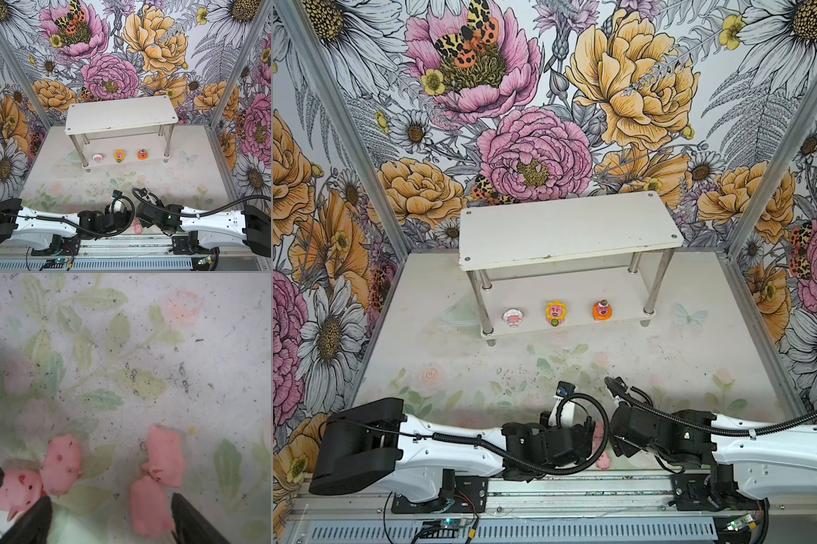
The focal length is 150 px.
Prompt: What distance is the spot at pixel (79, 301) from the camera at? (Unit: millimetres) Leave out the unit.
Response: 169

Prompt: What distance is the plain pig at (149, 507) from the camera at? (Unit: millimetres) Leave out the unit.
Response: 122

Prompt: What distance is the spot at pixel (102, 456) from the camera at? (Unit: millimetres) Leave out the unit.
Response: 145

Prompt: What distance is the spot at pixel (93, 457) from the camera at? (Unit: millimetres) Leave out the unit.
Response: 143

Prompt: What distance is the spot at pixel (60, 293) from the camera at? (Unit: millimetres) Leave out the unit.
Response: 167

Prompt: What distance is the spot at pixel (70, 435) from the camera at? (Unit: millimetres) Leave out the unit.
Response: 139

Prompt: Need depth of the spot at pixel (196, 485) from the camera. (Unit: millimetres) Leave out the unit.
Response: 156

